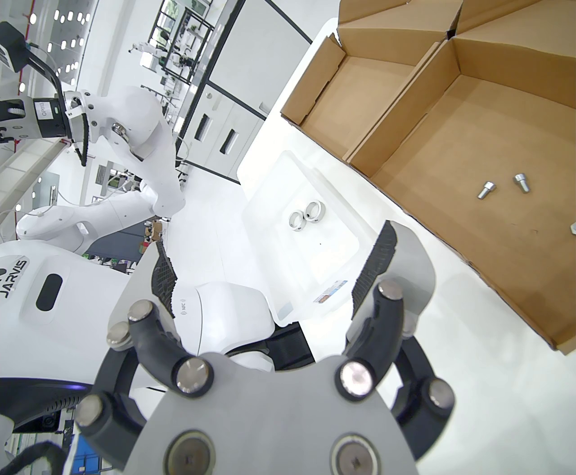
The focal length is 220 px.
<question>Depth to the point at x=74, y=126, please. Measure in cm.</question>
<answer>30.0</answer>
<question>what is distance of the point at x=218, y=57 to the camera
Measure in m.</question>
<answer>0.799</answer>
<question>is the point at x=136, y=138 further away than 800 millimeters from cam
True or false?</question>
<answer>False</answer>
